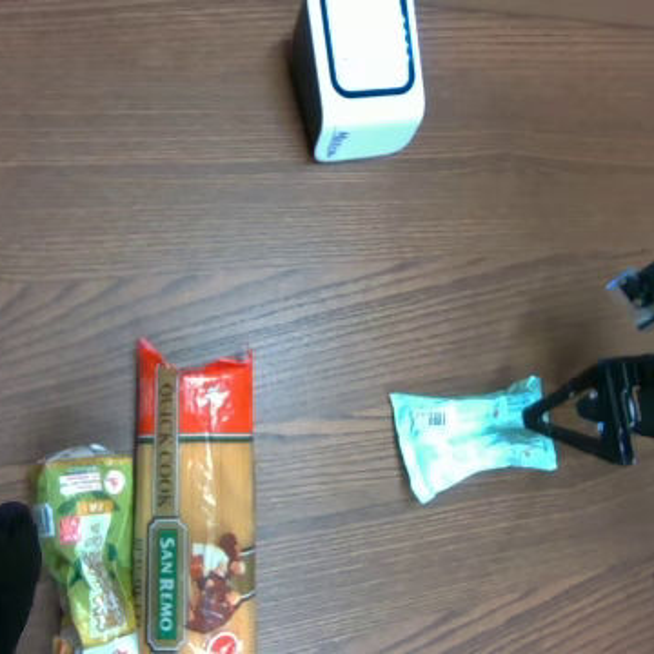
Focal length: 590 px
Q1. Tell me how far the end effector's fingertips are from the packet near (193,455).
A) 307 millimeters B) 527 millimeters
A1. A

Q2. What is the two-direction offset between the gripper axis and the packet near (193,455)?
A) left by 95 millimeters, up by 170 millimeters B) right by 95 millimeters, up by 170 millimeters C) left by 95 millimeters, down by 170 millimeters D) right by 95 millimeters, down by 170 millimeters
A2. C

